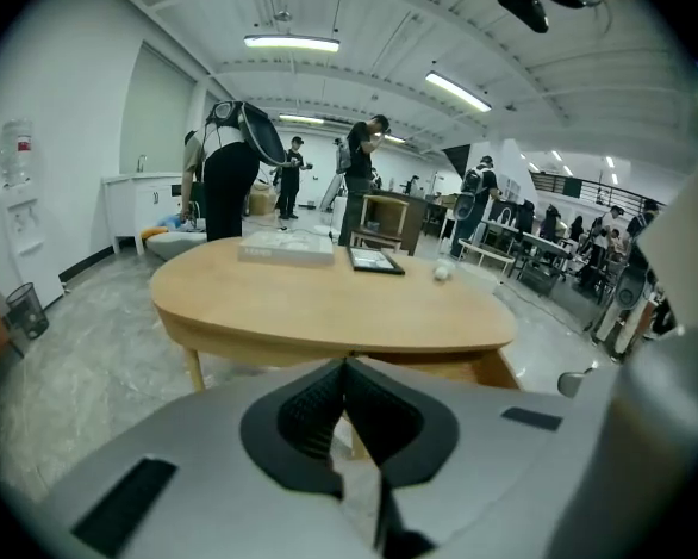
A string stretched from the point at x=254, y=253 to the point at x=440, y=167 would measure 6.84 m.
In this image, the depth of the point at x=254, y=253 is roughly 0.44 m.
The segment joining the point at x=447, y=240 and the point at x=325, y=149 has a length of 4.40 m.
